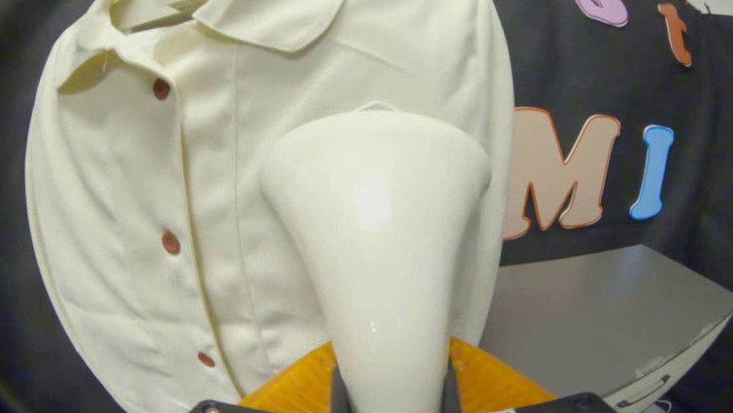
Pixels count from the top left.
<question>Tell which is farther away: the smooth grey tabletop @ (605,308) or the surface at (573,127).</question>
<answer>the surface at (573,127)</answer>
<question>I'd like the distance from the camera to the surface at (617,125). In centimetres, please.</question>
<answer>52.9 centimetres</answer>
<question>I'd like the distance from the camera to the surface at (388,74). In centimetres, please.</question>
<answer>15.3 centimetres</answer>
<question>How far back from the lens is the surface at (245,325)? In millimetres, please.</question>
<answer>174 millimetres</answer>
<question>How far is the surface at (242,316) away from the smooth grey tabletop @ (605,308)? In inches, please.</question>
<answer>19.1 inches</answer>
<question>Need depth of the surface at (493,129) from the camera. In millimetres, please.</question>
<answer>177 millimetres</answer>
